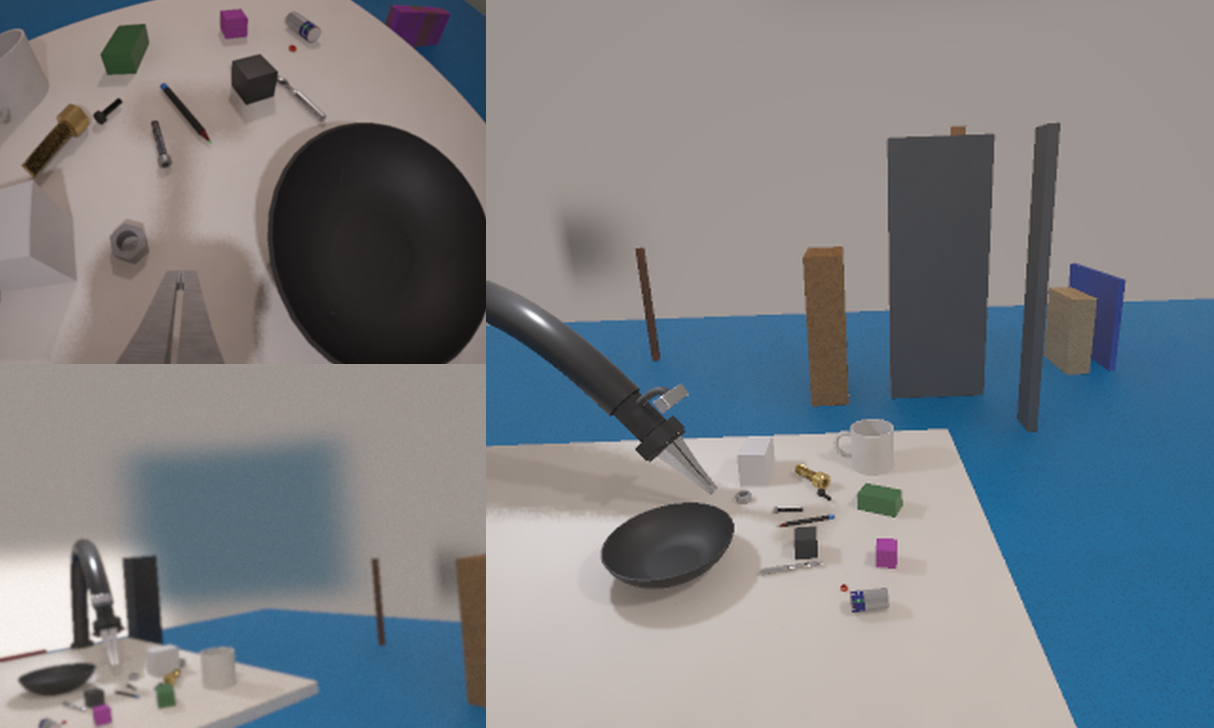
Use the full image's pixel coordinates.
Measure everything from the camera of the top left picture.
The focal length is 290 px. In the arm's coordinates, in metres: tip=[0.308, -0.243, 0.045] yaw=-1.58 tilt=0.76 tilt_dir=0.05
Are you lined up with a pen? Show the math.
Pen: at (185, 112)
Going straight down, the gripper lands at: (188, 285)
Error right in the picture ~ -0.002 m
Error up in the picture ~ 0.160 m
Picture right, in the arm's axes = (cos(yaw), sin(yaw)) = (cos(-1.58), sin(-1.58)) = (-0.009, -1.000)
Picture up, in the arm's axes = (-sin(yaw), cos(yaw)) = (1.000, -0.009)
Move = error right * picture right + error up * picture up = -0.002 * (-0.009, -1.000) + 0.160 * (1.000, -0.009) = (0.160, 0.001) m
New position = tip + move = (0.308, -0.243) + (0.160, 0.001) = (0.468, -0.242) m
Length of the move = sqrt(0.160**2 + 0.001**2) = 0.160 m
Lined up (within 0.02 m)? 0.160 >= 0.02, so no
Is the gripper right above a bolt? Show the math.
Bolt: at (164, 157)
Going straight down, the gripper lands at: (188, 285)
Error right in the picture ~ -0.019 m
Error up in the picture ~ 0.104 m
Picture right, in the arm's axes = (cos(yaw), sin(yaw)) = (cos(-1.58), sin(-1.58)) = (-0.009, -1.000)
Picture up, in the arm's axes = (-sin(yaw), cos(yaw)) = (1.000, -0.009)
Move = error right * picture right + error up * picture up = -0.019 * (-0.009, -1.000) + 0.104 * (1.000, -0.009) = (0.104, 0.018) m
New position = tip + move = (0.308, -0.243) + (0.104, 0.018) = (0.412, -0.225) m
Length of the move = sqrt(0.104**2 + 0.018**2) = 0.106 m
Lined up (within 0.02 m)? 0.106 >= 0.02, so no
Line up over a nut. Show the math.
Nut: at (122, 236)
Going straight down, the gripper lands at: (188, 285)
Error right in the picture ~ -0.049 m
Error up in the picture ~ 0.037 m
Picture right, in the arm's axes = (cos(yaw), sin(yaw)) = (cos(-1.58), sin(-1.58)) = (-0.009, -1.000)
Picture up, in the arm's axes = (-sin(yaw), cos(yaw)) = (1.000, -0.009)
Move = error right * picture right + error up * picture up = -0.049 * (-0.009, -1.000) + 0.037 * (1.000, -0.009) = (0.037, 0.049) m
New position = tip + move = (0.308, -0.243) + (0.037, 0.049) = (0.345, -0.194) m
Length of the move = sqrt(0.037**2 + 0.049**2) = 0.061 m
Lined up before the move (within 0.02 m)? 0.061 >= 0.02, so no
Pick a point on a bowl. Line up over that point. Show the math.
Bowl: at (379, 251)
Going straight down, the gripper lands at: (188, 285)
Error right in the picture ~ 0.151 m
Error up in the picture ~ 0.009 m
Picture right, in the arm's axes = (cos(yaw), sin(yaw)) = (cos(-1.58), sin(-1.58)) = (-0.009, -1.000)
Picture up, in the arm's axes = (-sin(yaw), cos(yaw)) = (1.000, -0.009)
Move = error right * picture right + error up * picture up = 0.151 * (-0.009, -1.000) + 0.009 * (1.000, -0.009) = (0.008, -0.151) m
New position = tip + move = (0.308, -0.243) + (0.008, -0.151) = (0.316, -0.394) m
Length of the move = sqrt(0.008**2 + (-0.151)**2) = 0.151 m
Lined up before the move (within 0.02 m)? 0.151 >= 0.02, so no
